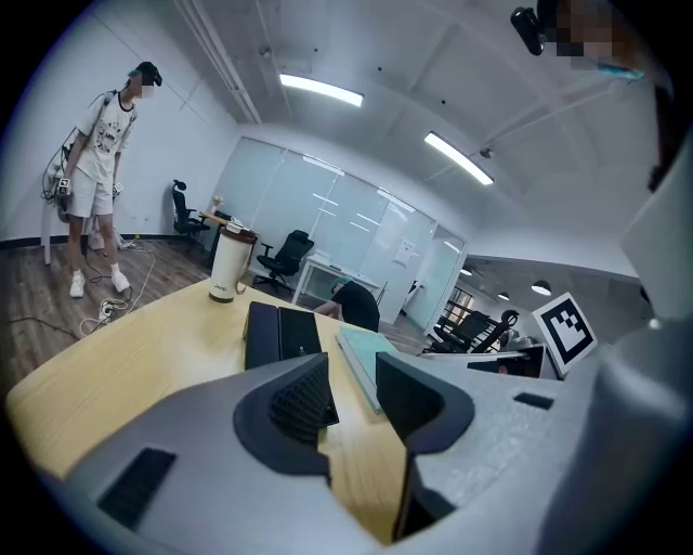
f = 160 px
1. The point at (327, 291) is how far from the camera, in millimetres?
2998
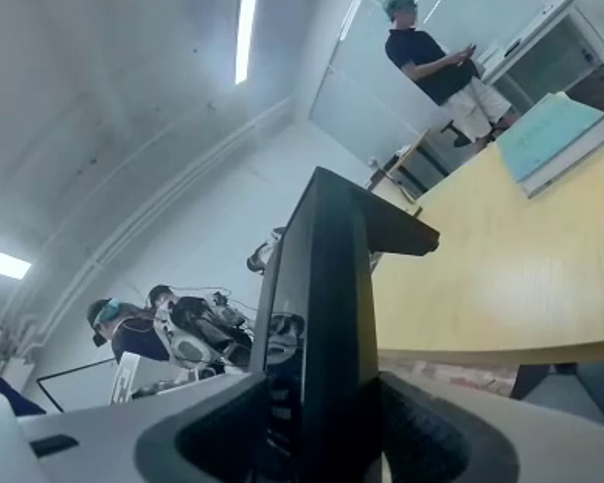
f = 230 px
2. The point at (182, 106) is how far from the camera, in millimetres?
2864
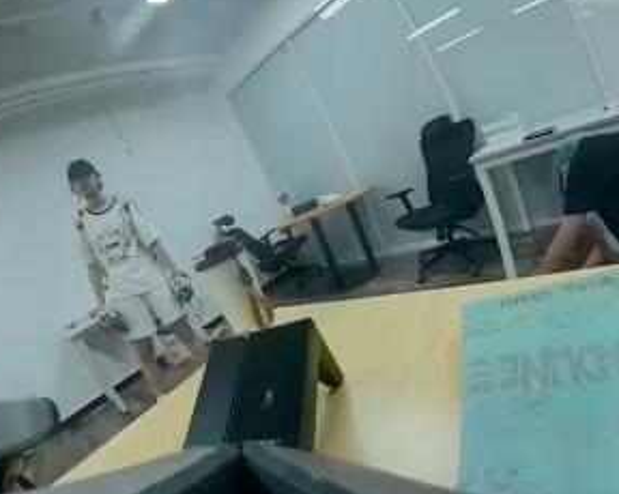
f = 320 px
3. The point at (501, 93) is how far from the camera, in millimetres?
2247
